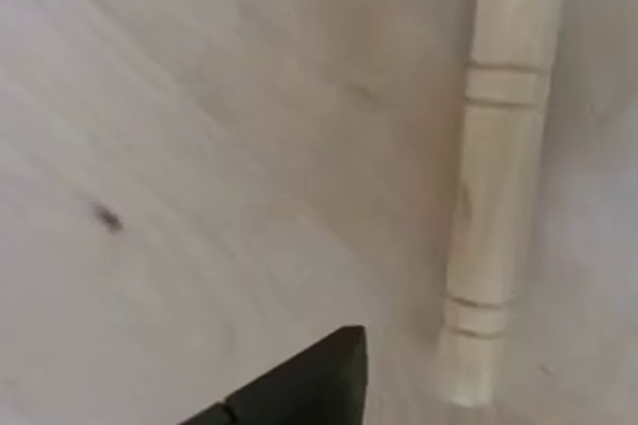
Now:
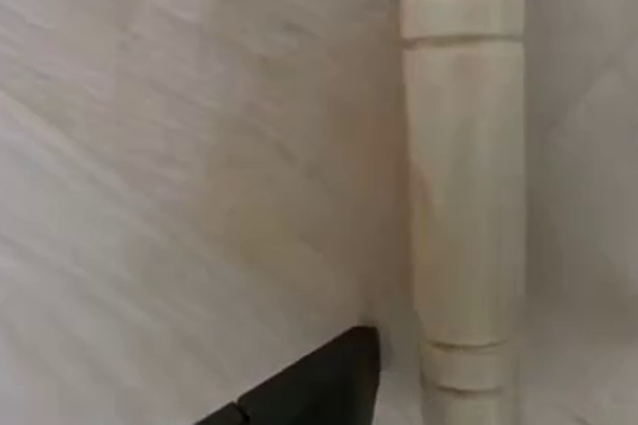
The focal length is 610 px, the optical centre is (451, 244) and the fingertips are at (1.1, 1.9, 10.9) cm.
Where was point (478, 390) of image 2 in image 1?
[481, 333]
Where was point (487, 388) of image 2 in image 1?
[488, 333]
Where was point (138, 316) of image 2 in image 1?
[247, 257]
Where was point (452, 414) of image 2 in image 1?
[460, 348]
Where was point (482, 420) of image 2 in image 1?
[481, 354]
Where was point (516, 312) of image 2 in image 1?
[517, 286]
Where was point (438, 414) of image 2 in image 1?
[451, 346]
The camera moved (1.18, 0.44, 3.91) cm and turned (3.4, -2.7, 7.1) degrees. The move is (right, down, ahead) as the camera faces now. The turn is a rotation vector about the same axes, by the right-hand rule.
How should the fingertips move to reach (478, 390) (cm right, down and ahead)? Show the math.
Same point in image 1: (481, 333)
Lens distortion: small
Corrected for the turn = (481, 333) rotated by (-3.4, 2.7, -7.1) degrees = (524, 364)
Shift in x = 524 - 478 = 46 px
Pixels from centre = 524 - 451 = 73 px
Depth = (focal length · move right - pixels from centre · move ahead) / shift = (610 · 1.18 - 73 · 3.91) / 46 = (719.8 - 285.43) / 46 = 434.37 / 46 = 9.4 cm
Right of the camera = (x - centre x) · depth / focal length = (478 - 451) · 9.4 / 610 = 0.4 cm
Down from the camera = (y - centre y) · depth / focal length = (390 - 244) · 9.4 / 610 = 2.2 cm
Offset = (right, down, depth) - fingertips = (0.4, 2.2, 9.4) - (1.1, 1.9, 10.9) = (-0.7, 0.3, -1.5) cm
Between the fingers? yes
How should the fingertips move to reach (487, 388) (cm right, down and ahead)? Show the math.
Same point in image 1: (488, 333)
Lens distortion: small
Corrected for the turn = (488, 333) rotated by (-3.4, 2.7, -7.1) degrees = (531, 364)
Shift in x = 531 - 487 = 44 px
Pixels from centre = 531 - 451 = 80 px
Depth = (focal length · move right - pixels from centre · move ahead) / shift = (610 · 1.18 - 80 · 3.91) / 44 = (719.8 - 312.8) / 44 = 407 / 44 = 9.2 cm
Right of the camera = (x - centre x) · depth / focal length = (487 - 451) · 9.2 / 610 = 0.5 cm
Down from the camera = (y - centre y) · depth / focal length = (388 - 244) · 9.2 / 610 = 2.2 cm
Offset = (right, down, depth) - fingertips = (0.5, 2.2, 9.2) - (1.1, 1.9, 10.9) = (-0.6, 0.3, -1.7) cm
Between the fingers? yes
